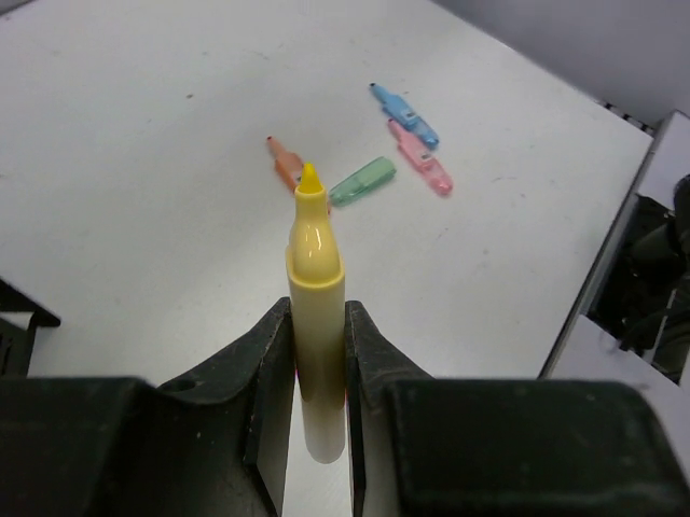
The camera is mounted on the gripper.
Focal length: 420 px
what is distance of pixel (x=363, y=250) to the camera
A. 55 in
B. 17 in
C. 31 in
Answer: B. 17 in
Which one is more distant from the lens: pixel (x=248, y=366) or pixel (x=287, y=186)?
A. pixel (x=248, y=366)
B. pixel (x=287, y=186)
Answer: B. pixel (x=287, y=186)
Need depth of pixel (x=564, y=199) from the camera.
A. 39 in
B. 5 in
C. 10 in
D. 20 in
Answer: D. 20 in
